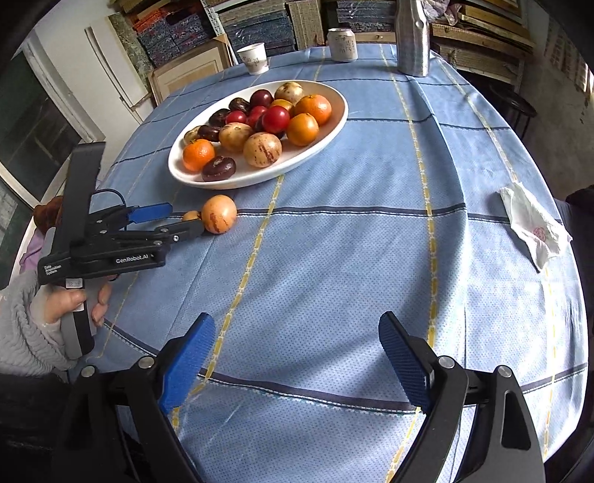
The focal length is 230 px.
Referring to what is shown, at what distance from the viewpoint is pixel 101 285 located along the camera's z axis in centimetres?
15.7

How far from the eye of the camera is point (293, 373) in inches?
5.82

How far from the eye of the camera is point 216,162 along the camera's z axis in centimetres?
25.0

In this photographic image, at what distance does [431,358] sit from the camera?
6.9cm

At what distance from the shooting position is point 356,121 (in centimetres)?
28.3

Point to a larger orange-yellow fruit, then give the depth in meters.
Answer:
(218, 214), 0.218 meters

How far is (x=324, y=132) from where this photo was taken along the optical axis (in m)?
0.257

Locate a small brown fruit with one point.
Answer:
(191, 215)

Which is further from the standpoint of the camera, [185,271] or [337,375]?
[185,271]

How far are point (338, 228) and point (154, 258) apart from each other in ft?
0.525

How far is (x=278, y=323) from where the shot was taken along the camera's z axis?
0.173 meters

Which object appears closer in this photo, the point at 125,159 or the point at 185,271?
the point at 185,271

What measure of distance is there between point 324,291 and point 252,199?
5.19 inches

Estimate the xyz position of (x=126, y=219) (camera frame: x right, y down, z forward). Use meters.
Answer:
(-0.194, -0.027, 0.210)

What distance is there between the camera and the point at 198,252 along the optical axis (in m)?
0.229

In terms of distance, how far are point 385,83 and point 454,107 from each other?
0.449 feet

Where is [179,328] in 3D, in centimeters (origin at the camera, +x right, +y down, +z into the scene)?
(-11.0, 8.0, 18.6)

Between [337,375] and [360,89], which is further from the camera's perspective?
[360,89]

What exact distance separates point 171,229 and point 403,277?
0.204 meters

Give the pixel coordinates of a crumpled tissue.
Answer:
(533, 226)
